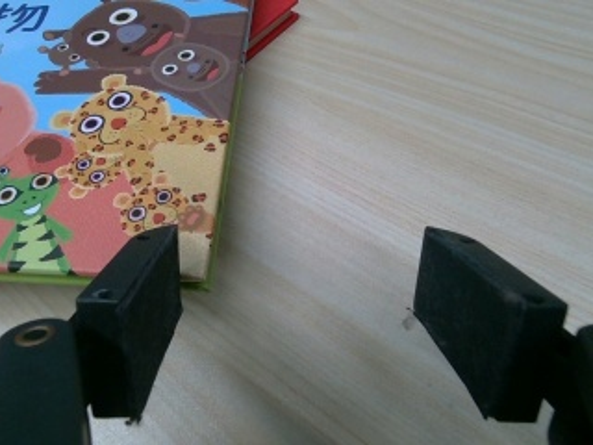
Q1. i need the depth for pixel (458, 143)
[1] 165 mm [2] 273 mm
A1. [1]

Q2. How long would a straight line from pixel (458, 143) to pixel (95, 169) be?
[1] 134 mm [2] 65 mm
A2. [1]

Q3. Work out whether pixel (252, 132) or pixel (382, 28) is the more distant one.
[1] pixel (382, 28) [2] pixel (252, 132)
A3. [1]

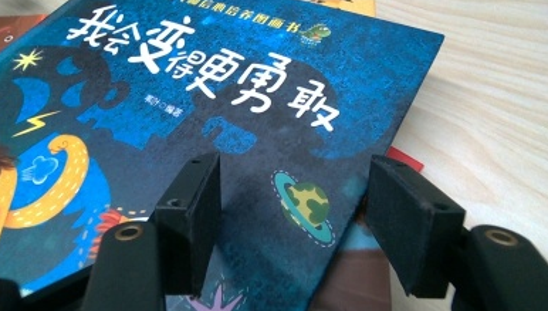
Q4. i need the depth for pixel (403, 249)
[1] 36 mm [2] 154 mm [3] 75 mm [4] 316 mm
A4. [3]

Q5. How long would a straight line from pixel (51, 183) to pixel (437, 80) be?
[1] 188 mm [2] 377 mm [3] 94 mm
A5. [1]

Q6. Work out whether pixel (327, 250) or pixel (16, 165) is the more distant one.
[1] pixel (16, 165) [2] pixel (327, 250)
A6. [1]

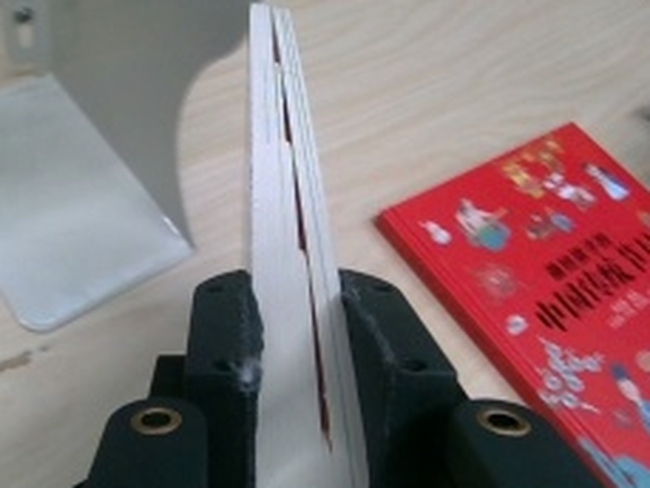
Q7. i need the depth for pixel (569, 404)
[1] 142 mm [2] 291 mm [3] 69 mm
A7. [2]

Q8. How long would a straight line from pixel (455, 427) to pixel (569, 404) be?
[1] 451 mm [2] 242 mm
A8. [2]

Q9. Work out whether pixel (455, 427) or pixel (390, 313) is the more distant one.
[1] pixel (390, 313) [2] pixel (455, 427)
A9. [1]

